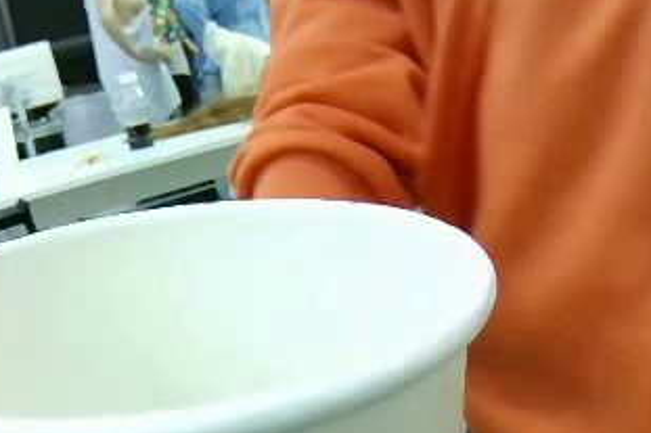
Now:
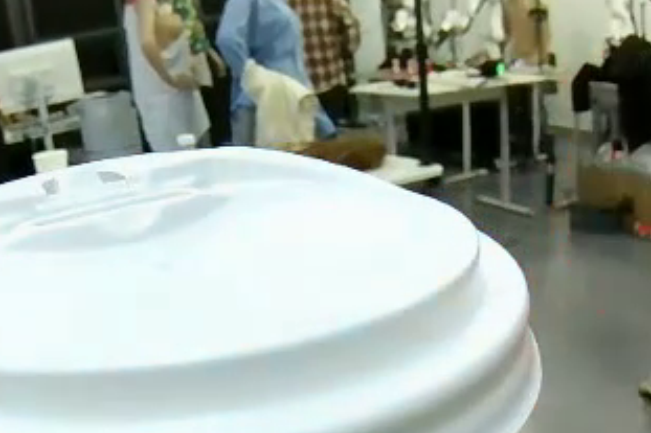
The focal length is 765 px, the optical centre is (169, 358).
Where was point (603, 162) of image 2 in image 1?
hidden
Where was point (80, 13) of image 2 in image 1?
[60, 24]
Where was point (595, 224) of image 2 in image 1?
hidden
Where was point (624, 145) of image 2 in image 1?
hidden
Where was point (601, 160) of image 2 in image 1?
hidden
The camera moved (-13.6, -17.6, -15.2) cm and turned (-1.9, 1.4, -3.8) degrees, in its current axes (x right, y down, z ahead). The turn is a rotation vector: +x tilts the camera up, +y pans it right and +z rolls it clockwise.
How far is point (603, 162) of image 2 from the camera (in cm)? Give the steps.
Same point in image 1: hidden, so can't triangulate
Depth by eye ≈ 399.6 cm
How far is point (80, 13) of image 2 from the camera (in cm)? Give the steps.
Same point in image 1: (60, 24)
Lens distortion: too large to triangulate
Depth by eye ≈ 621.4 cm
